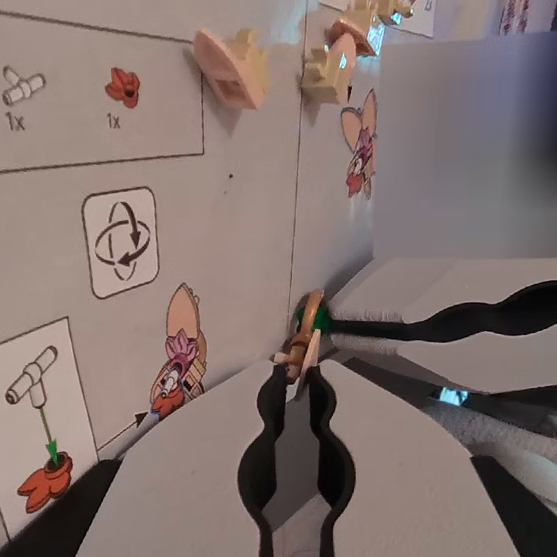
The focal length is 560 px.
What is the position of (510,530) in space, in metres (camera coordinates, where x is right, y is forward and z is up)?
(0.033, 0.073, -0.036)

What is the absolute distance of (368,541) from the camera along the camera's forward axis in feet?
0.238

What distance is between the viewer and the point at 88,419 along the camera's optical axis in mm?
94

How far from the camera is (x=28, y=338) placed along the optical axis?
3.25 inches

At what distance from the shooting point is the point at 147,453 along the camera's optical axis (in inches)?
3.68

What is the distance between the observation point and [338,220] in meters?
0.165

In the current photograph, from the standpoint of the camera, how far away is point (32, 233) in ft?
0.268

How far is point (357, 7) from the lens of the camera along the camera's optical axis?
147 millimetres

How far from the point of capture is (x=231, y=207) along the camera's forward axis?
12.0 cm

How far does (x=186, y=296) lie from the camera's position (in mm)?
112
